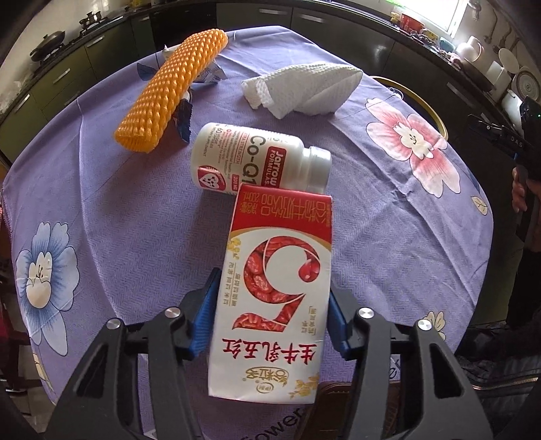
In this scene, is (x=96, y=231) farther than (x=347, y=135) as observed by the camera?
No

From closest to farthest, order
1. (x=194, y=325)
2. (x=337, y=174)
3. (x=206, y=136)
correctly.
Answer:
(x=194, y=325), (x=206, y=136), (x=337, y=174)

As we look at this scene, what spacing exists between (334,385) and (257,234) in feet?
0.302

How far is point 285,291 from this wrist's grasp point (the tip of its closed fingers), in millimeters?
41

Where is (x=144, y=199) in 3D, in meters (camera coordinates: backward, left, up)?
(-0.142, 0.097, 0.017)

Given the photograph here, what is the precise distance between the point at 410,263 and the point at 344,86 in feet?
0.588

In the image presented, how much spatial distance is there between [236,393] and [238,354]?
0.020 m

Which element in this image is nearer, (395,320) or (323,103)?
(395,320)

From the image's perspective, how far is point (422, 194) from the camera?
16.7cm

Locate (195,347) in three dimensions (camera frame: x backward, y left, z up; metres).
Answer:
(-0.067, 0.028, -0.048)

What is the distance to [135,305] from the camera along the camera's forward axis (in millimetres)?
111

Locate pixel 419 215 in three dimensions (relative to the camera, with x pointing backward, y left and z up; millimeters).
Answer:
(-157, -141, 6)

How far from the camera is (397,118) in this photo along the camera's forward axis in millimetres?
218

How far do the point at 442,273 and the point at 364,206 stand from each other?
0.334 feet

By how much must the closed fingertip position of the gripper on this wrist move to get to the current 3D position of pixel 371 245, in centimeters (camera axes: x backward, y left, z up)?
(-1.2, -7.8, 1.7)

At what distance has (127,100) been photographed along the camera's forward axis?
199 millimetres

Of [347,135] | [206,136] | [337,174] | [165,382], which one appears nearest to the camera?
[165,382]

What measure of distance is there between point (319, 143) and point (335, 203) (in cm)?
6.3

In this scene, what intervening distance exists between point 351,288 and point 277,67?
294 mm

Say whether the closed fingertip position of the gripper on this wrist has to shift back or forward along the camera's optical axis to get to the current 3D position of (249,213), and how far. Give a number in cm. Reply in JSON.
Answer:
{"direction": "back", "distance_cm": 2.7}

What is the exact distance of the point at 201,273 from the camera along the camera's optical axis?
125mm

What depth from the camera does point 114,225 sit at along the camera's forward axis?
13.1 cm

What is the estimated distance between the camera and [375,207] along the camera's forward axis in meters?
0.155

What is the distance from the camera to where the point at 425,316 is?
120mm

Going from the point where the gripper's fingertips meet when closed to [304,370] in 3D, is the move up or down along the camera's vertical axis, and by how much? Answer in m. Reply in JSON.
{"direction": "down", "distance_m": 0.032}

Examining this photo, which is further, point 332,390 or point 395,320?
point 395,320

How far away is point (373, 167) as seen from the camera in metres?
0.173
